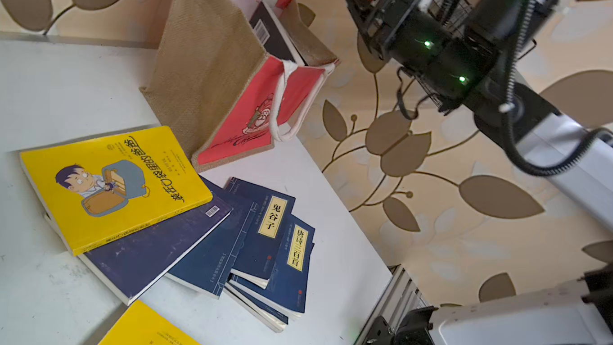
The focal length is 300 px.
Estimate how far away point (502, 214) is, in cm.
64.5
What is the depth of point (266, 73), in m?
0.428
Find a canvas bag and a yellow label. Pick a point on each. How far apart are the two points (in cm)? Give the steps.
Canvas bag: at (219, 83), depth ≈ 47.0 cm
Yellow label: at (277, 207), depth ≈ 55.0 cm
Offset in the image plane ≈ 20.2 cm
Depth offset = 55.0 - 47.0 = 8.0 cm
Straight-line distance = sqrt(offset in the image plane^2 + depth offset^2) = sqrt(20.2^2 + 8.0^2) = 21.7 cm
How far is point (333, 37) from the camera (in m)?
0.758
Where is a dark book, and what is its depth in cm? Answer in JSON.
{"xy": [201, 271], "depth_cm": 42.6}
